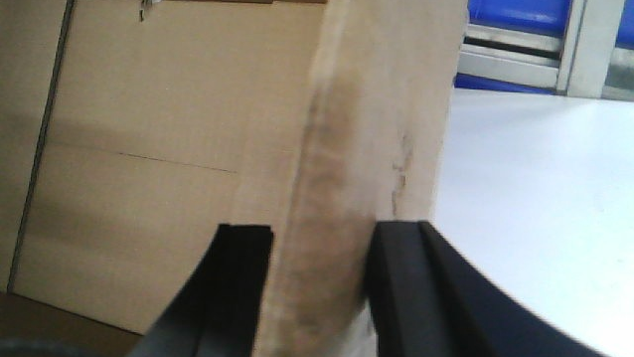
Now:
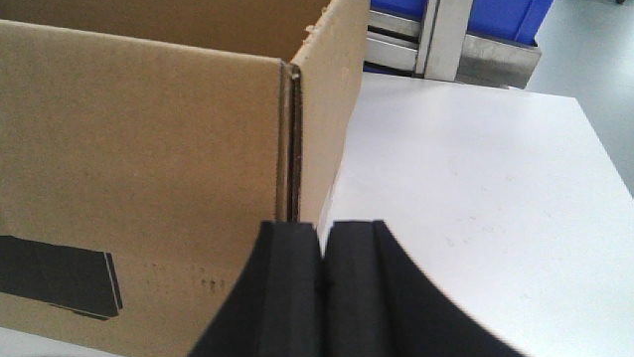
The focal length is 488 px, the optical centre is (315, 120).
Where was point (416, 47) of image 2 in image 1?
[558, 64]
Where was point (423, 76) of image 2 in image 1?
[566, 93]
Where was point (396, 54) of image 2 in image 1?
[535, 72]
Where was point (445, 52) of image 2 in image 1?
[590, 68]
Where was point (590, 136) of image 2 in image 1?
out of view
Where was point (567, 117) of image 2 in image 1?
out of view
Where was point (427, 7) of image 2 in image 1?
[569, 26]
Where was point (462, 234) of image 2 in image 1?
[608, 278]
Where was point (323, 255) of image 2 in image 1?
on the gripper
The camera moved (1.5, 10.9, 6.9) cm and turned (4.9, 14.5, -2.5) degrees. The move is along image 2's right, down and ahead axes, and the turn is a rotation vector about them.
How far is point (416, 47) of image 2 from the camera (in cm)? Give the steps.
Match in image 1: (558, 64)
Lens distortion: small
Corrected for the turn = (558, 64) rotated by (-4.9, -14.5, 2.5) degrees = (419, 116)
Disparity in y = 116 - 47 = 69 px
Pixels from centre = 116 - 120 = -4 px
Depth = (focal length * move down - pixels from centre * move ahead) / disparity = (488 * 10.9 - (-4) * 6.9) / 69 = (5319.2 - (-27.6)) / 69 = 5346.8 / 69 = 77.5 cm
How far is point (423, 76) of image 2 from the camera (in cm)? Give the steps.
Match in image 1: (566, 93)
Lens distortion: small
Corrected for the turn = (566, 93) rotated by (-4.9, -14.5, 2.5) degrees = (425, 143)
Disparity in y = 143 - 76 = 67 px
Pixels from centre = 143 - 120 = 23 px
Depth = (focal length * move down - pixels from centre * move ahead) / disparity = (488 * 10.9 - 23 * 6.9) / 67 = (5319.2 - 158.7) / 67 = 5160.5 / 67 = 77.0 cm
